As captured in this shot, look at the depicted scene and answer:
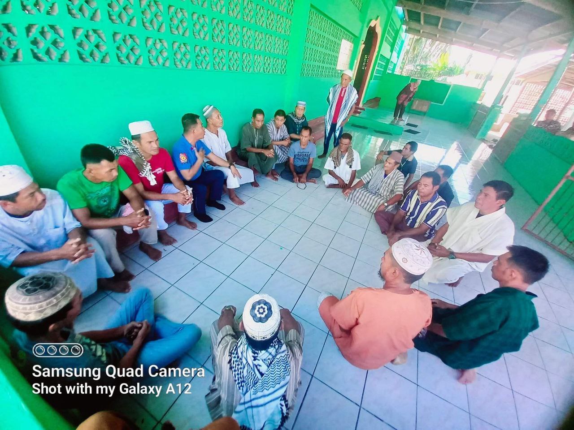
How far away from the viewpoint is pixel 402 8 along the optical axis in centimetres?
1120

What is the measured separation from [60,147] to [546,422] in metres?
4.13

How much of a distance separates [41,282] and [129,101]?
6.44 feet

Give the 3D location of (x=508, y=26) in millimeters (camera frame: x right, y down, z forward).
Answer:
(7418, -6308, 7805)

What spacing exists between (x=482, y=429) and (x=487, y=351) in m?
0.52

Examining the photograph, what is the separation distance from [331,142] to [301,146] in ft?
9.10

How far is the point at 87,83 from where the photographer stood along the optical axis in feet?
6.20

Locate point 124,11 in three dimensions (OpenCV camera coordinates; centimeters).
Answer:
(-139, -175, 200)

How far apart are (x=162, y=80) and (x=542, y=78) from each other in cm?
2228

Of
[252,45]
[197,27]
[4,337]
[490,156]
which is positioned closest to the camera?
[4,337]

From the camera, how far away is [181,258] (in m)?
2.36

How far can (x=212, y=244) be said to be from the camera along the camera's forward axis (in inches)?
102

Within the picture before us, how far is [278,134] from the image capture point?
409cm

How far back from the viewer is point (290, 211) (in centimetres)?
335

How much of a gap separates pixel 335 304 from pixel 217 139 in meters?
2.65

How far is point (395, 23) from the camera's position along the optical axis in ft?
36.4

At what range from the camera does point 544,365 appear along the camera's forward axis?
196 centimetres

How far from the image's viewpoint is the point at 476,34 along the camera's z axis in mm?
10477

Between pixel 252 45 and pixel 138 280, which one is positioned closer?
pixel 138 280

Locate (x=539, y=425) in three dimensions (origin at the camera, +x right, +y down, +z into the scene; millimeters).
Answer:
(1714, 1430, 1585)

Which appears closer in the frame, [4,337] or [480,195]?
[4,337]

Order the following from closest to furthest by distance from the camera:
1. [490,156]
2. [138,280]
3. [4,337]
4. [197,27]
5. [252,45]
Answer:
[4,337] < [138,280] < [197,27] < [252,45] < [490,156]

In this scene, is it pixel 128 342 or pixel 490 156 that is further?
pixel 490 156
